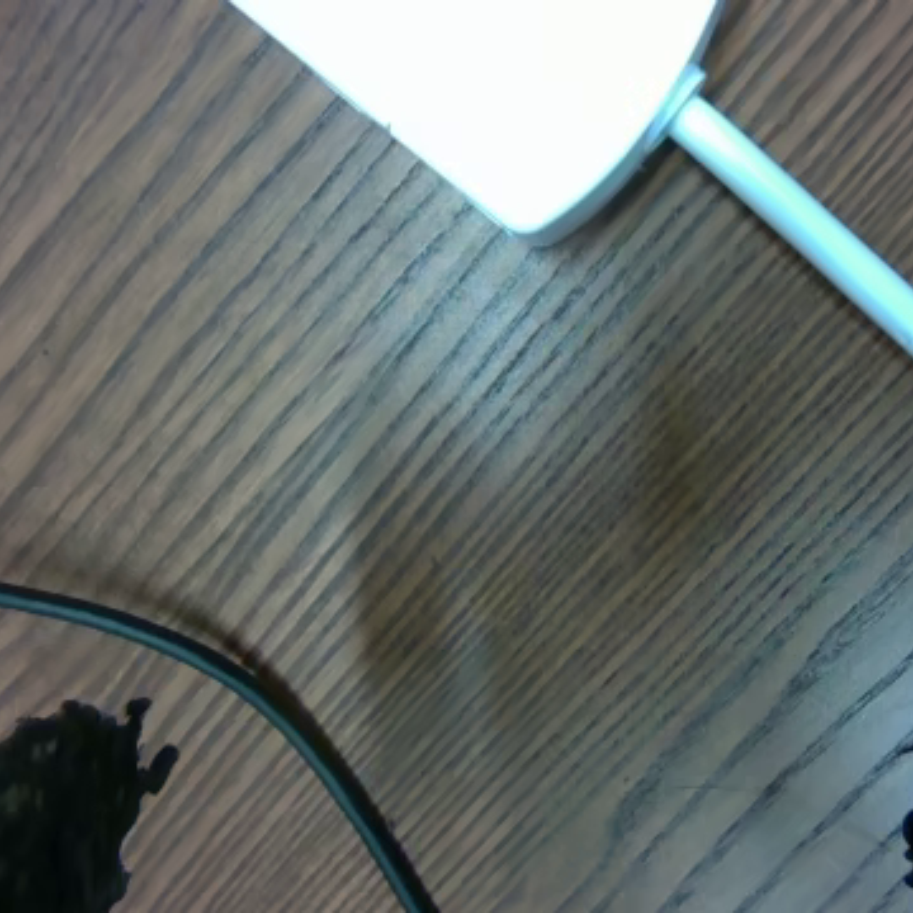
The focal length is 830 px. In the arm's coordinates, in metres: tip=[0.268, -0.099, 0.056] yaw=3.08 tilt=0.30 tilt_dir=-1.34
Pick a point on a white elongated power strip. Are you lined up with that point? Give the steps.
White elongated power strip: at (533, 90)
Going straight down, the gripper lands at: (566, 583)
Gap right in the picture ≈ -0.004 m
Gap up in the picture ≈ 0.084 m
Picture right, in the arm's axes = (cos(yaw), sin(yaw)) = (cos(3.08), sin(3.08)) = (-0.998, 0.062)
Picture up, in the arm's axes = (-sin(yaw), cos(yaw)) = (-0.062, -0.998)
Move = gap right · picture right + gap up · picture up = -0.004 · (-0.998, 0.062) + 0.084 · (-0.062, -0.998) = (-0.001, -0.084) m
New position = tip + move = (0.268, -0.099) + (-0.001, -0.084) = (0.267, -0.183) m
Length of the move = √((-0.001)² + (-0.084)²) = 0.084 m
Lined up (within 0.02 m)? 0.084 ≥ 0.02, so no
